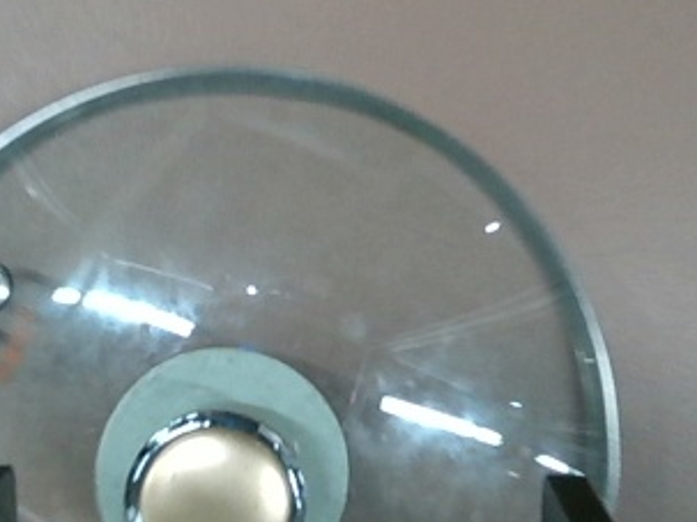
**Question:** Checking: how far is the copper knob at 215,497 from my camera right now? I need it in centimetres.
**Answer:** 22.1 centimetres

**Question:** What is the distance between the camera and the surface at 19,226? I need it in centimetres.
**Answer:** 27.6 centimetres

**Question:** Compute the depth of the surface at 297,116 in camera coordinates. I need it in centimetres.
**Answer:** 28.4 centimetres

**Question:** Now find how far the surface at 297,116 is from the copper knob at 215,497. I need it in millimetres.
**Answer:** 123 millimetres

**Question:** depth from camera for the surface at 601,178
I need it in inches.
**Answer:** 11.6 inches

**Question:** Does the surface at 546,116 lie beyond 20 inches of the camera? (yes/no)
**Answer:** No

